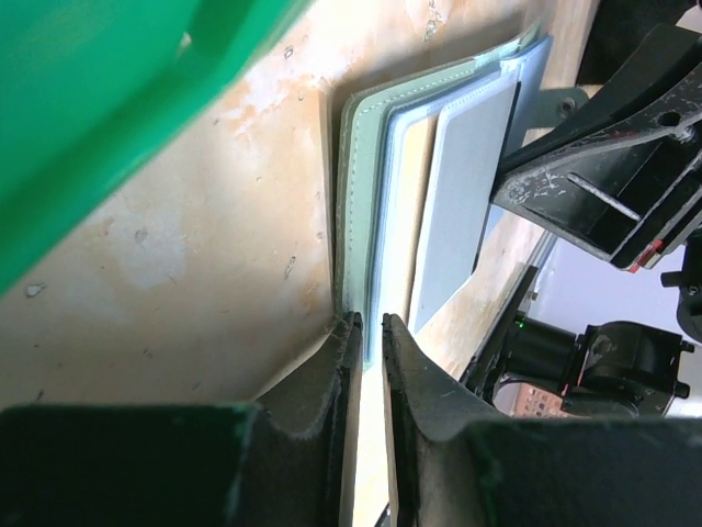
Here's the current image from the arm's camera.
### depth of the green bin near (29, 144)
about 2.4 in

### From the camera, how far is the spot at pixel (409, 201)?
about 5.7 in

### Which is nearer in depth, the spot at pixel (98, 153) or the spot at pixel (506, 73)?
the spot at pixel (98, 153)

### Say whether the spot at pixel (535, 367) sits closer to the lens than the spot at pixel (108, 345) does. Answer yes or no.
no

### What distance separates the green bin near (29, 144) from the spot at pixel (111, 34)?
about 0.7 in

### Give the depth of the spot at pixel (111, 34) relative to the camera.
about 2.5 in

